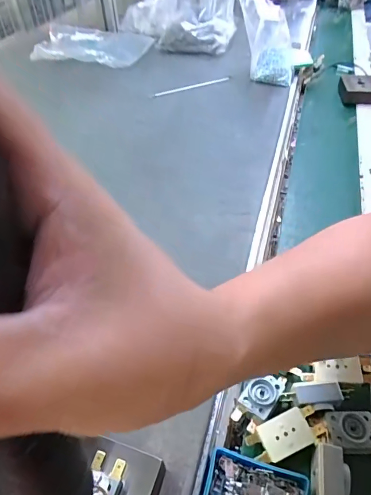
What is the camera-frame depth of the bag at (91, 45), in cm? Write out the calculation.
Opposite edges: (36, 44), (145, 53)
Real size parallel to the image plane ~ 24.2 cm
Size in the image = sqrt((145 - 36)**2 + (53 - 44)**2) = 109 px
Focal length ~ 360 px
Distance = focal length * real size / size in the image = 360 * 24.2 / 109 = 79.9 cm
